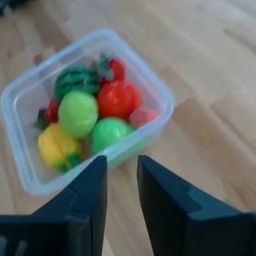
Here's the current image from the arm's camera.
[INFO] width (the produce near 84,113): 1.8 in.
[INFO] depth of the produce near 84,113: 10.1 in.
